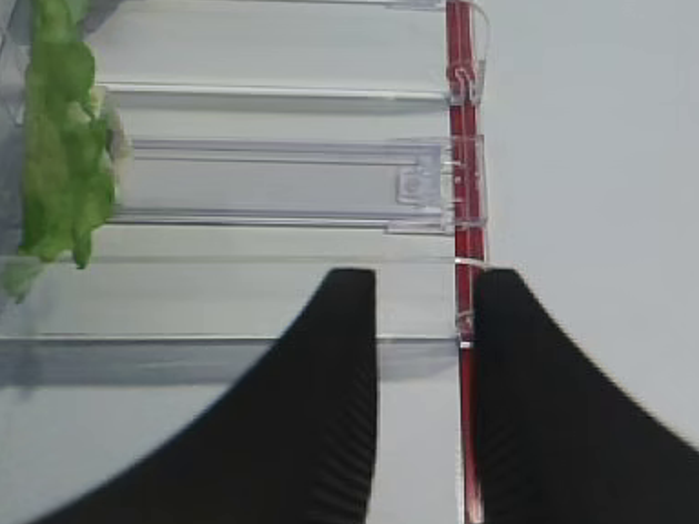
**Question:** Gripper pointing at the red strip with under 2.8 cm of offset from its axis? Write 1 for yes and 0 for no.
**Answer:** 0

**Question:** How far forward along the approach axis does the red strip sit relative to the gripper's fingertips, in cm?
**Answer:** 26.1 cm.

